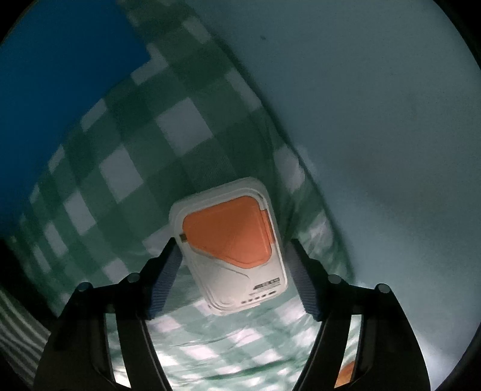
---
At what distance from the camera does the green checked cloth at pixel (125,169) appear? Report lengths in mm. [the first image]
111 millimetres
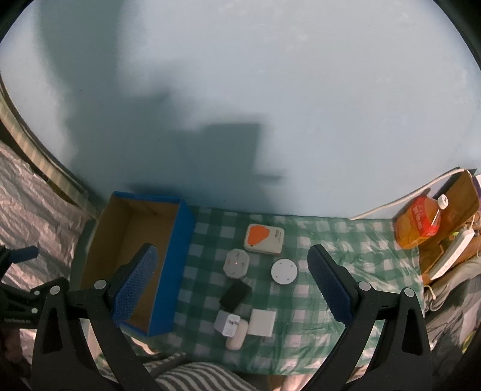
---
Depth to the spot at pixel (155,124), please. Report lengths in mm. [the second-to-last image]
109 millimetres
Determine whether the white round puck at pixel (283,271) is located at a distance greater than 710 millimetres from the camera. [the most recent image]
no
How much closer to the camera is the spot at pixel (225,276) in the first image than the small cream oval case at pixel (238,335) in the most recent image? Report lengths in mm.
203 millimetres
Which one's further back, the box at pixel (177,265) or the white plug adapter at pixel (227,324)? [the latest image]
the box
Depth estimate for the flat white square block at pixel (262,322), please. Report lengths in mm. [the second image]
322 millimetres
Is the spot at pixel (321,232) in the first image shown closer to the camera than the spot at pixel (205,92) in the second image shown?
yes
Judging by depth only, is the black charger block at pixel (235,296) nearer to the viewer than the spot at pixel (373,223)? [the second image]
yes
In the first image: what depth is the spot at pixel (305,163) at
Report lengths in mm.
123 millimetres
